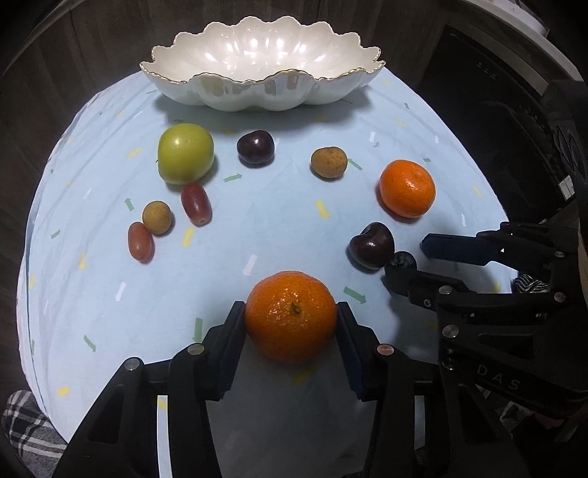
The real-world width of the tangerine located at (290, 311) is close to 1.7in.
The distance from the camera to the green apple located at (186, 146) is 5.2in.
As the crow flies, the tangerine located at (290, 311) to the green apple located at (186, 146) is 4.9in.
